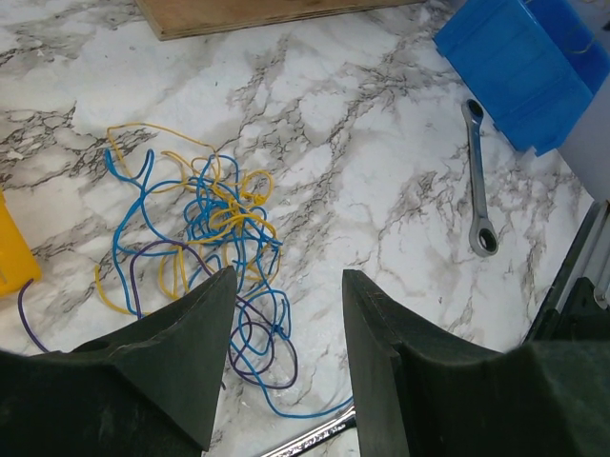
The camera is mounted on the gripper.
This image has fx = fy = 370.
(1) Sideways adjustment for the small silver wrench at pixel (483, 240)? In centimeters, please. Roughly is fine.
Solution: 21 cm right
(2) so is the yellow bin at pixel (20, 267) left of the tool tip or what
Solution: yes
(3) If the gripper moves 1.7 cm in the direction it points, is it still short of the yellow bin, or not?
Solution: yes
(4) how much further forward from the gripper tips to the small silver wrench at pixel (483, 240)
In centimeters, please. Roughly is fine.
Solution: 19 cm
